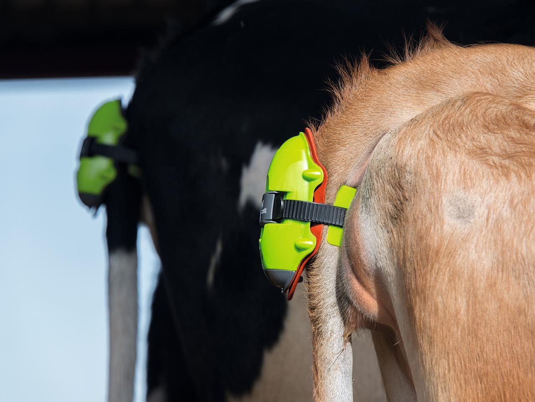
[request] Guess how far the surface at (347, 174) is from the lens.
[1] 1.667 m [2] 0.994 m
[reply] [2]
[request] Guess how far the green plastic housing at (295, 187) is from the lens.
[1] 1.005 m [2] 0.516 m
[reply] [1]
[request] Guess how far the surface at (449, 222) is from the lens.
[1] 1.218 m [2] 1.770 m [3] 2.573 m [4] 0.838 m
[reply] [4]
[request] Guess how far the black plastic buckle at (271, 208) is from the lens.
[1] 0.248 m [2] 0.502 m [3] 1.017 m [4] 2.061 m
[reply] [3]
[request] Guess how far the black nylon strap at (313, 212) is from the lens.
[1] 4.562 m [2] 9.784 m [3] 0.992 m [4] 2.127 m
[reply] [3]
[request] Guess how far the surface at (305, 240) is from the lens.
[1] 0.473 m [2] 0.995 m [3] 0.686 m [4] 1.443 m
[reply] [2]
